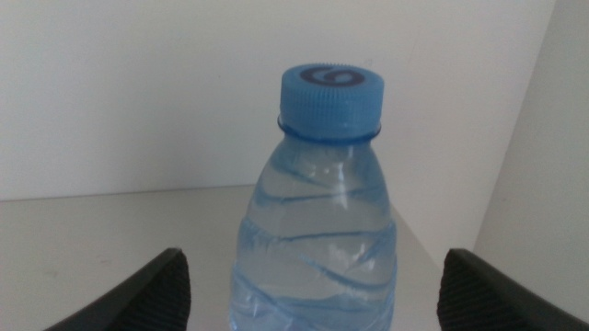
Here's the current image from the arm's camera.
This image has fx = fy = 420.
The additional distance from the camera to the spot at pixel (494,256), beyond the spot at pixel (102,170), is 10.0 cm.
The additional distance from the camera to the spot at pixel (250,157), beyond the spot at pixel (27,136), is 6.6 cm.
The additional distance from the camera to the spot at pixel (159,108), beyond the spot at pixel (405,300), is 5.0 cm.
